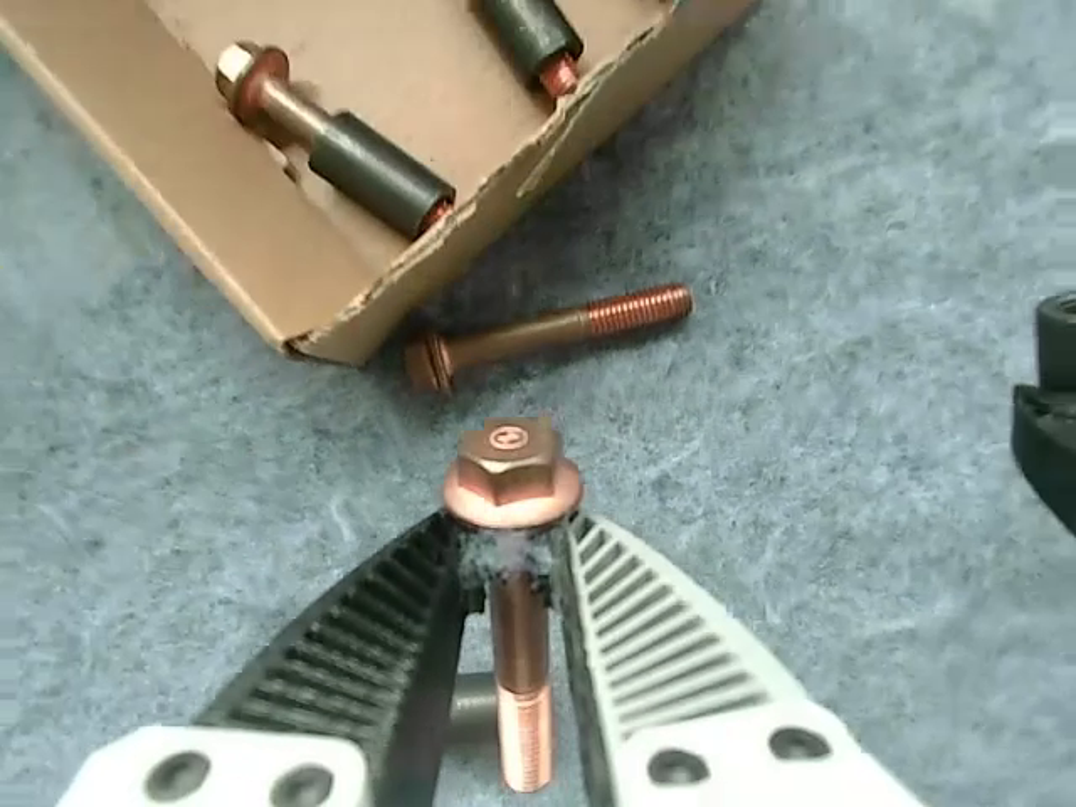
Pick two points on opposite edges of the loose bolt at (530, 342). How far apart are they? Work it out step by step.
True span ≈ 7.5 cm
Edges: (406, 369), (692, 309)
Span in the image = √((692 − 406)² + (369 − 309)²) = 292 px
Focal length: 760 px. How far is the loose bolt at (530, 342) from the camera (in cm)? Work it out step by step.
Depth = focal length × true span ÷ span in the image = 760 × 7.5 ÷ 292 = 19.5 cm
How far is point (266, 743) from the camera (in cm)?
7.5
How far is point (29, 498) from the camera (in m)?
0.210
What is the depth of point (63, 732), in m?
0.206
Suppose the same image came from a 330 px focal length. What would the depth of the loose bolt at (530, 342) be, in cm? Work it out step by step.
Depth = focal length × true span ÷ span in the image = 330 × 7.5 ÷ 292 = 8.5 cm
